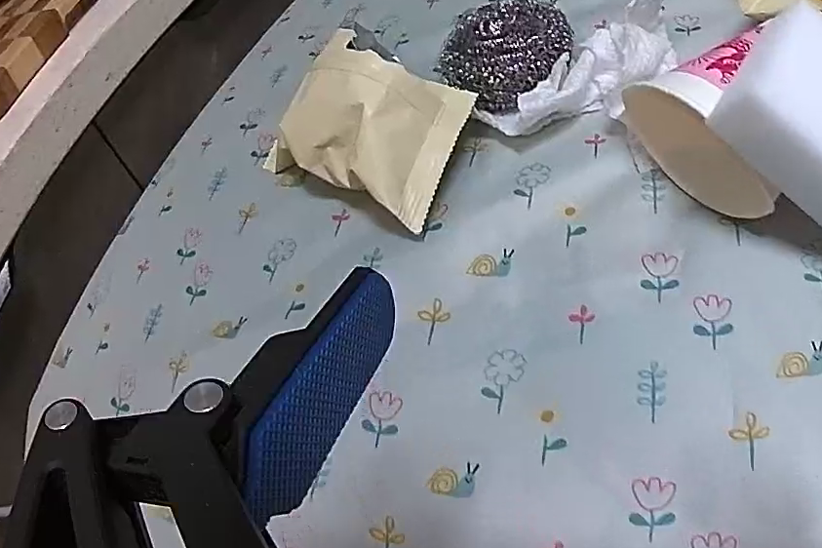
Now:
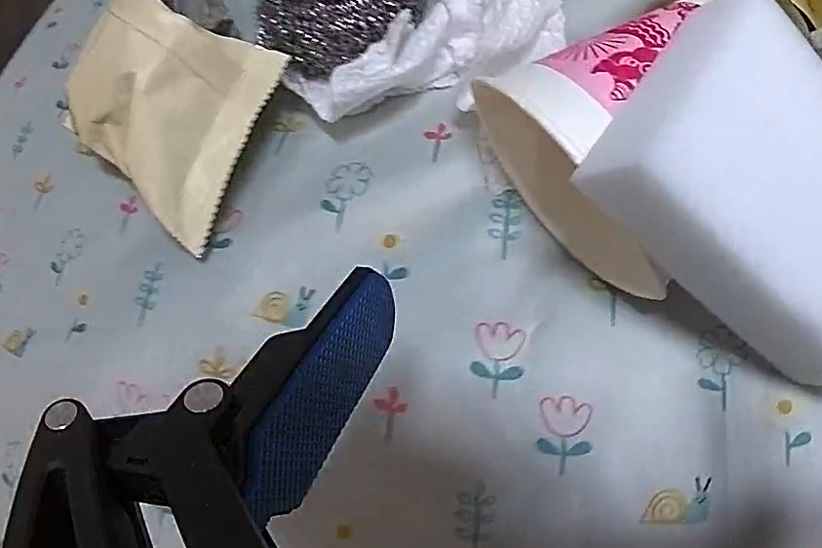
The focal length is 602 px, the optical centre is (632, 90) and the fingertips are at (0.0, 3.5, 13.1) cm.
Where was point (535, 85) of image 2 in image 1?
[671, 81]
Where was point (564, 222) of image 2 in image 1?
[695, 181]
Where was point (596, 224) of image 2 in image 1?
[720, 171]
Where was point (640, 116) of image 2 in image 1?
[745, 78]
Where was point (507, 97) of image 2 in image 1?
[654, 88]
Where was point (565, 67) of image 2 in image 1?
[687, 70]
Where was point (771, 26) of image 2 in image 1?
[816, 22]
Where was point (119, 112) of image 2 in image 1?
[345, 135]
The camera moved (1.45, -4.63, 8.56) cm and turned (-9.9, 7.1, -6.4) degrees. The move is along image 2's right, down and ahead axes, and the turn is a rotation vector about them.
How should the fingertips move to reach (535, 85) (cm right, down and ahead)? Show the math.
Same point in image 1: (671, 81)
Lens distortion: small
Without the rotation = (671, 81) rotated by (9.9, -7.1, 6.4) degrees = (603, -24)
Shift in y = -24 − 85 = -109 px
Pixels from centre = -24 − 90 = -114 px
Depth = (focal length × move down − pixels from centre × move ahead) ÷ shift = (602 × (-4.63) − (-114) × 8.56) ÷ (-109) = (-2787.26 − (-975.84)) ÷ (-109) = -1811.42 ÷ (-109) = 16.6 cm
Right of the camera = (x − centre x) × depth ÷ focal length = (535 − 632) × 16.6 ÷ 602 = -2.7 cm
Down from the camera = (y − centre y) × depth ÷ focal length = (85 − 90) × 16.6 ÷ 602 = -0.1 cm
Offset = (right, down, depth) − fingertips = (-2.7, -0.1, 16.6) − (0.0, 3.5, 13.1) = (-2.7, -3.6, 3.5) cm
Between the fingers? no
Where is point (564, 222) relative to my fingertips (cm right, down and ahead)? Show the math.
Same point in image 1: (695, 181)
Lens distortion: small
Without the rotation = (695, 181) rotated by (9.9, -7.1, 6.4) degrees = (615, 78)
Shift in y = 78 − 222 = -144 px
Pixels from centre = 78 − 90 = -12 px
Depth = (focal length × move down − pixels from centre × move ahead) ÷ shift = (602 × (-4.63) − (-12) × 8.56) ÷ (-144) = (-2787.26 − (-102.72)) ÷ (-144) = -2684.54 ÷ (-144) = 18.6 cm
Right of the camera = (x − centre x) × depth ÷ focal length = (564 − 632) × 18.6 ÷ 602 = -2.1 cm
Down from the camera = (y − centre y) × depth ÷ focal length = (222 − 90) × 18.6 ÷ 602 = 4.1 cm
Offset = (right, down, depth) − fingertips = (-2.1, 4.1, 18.6) − (0.0, 3.5, 13.1) = (-2.1, 0.6, 5.5) cm
Between the fingers? no
